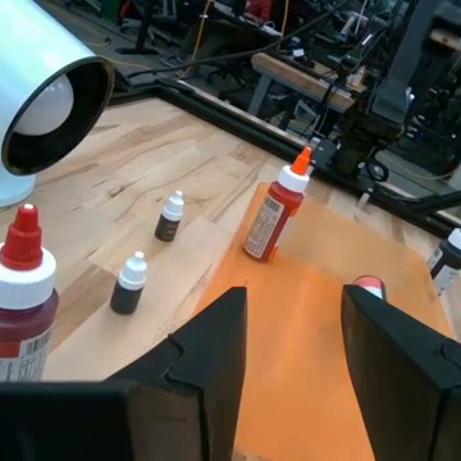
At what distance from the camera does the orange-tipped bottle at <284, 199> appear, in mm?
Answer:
389
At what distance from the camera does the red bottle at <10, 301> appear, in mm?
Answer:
161
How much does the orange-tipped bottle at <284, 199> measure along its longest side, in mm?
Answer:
122
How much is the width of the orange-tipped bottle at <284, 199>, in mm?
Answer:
31
